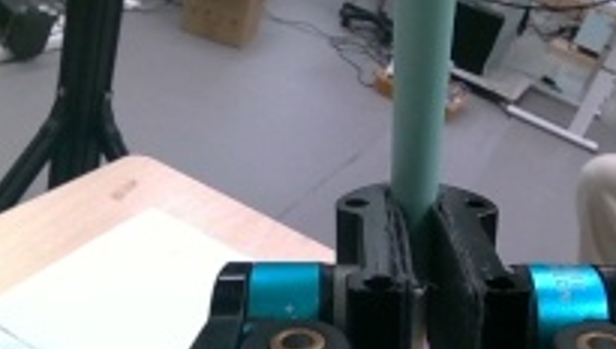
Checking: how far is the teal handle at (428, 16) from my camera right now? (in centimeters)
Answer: 9.0 cm
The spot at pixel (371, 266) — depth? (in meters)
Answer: 0.085 m
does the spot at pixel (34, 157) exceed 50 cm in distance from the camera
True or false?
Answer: true
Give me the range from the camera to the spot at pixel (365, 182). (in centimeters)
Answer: 215.6 cm
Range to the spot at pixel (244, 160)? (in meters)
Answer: 2.052 m
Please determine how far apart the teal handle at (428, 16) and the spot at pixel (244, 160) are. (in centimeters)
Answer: 197.4 cm
